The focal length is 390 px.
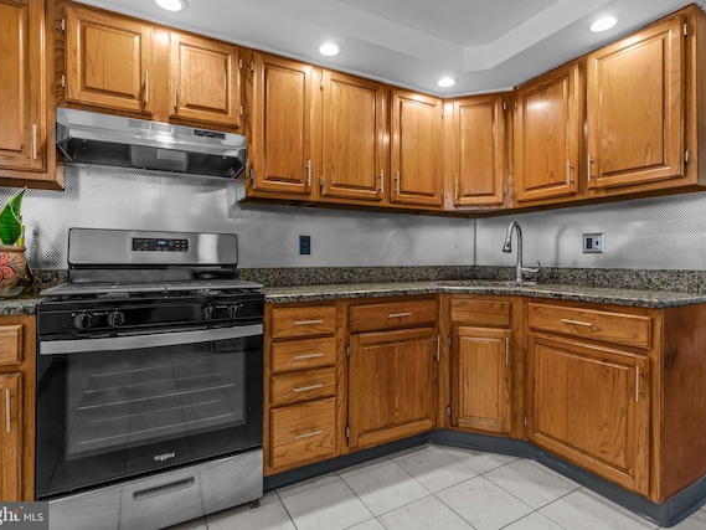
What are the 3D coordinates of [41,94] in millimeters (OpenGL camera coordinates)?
(-1358, 742, -1731)

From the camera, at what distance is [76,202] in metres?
2.03

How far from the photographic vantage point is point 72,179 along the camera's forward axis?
6.64 ft

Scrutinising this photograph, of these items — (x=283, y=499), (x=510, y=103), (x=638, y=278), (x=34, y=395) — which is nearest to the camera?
(x=34, y=395)

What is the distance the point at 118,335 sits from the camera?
1.52 metres

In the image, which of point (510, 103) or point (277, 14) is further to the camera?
point (510, 103)

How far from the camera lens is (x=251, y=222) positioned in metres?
2.40

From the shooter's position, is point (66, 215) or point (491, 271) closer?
point (66, 215)

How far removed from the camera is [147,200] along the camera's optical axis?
216 centimetres

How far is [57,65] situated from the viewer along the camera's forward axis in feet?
5.79

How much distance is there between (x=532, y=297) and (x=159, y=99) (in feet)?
6.97

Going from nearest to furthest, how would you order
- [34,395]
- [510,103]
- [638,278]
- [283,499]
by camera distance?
[34,395]
[283,499]
[638,278]
[510,103]

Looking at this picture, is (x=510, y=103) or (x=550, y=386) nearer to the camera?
(x=550, y=386)

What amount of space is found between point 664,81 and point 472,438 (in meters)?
2.07

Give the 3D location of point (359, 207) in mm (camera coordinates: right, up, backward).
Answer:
(42, 375, -2564)

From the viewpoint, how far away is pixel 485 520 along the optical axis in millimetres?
1635

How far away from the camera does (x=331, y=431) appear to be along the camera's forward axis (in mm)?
1964

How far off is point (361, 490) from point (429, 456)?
51cm

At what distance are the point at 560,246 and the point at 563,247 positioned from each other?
3cm

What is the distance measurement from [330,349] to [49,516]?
48.2 inches

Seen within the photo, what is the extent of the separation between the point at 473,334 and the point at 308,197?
1.23 m

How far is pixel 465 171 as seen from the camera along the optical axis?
104 inches

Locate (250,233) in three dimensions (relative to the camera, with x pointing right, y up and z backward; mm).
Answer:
(-625, 189, -2390)
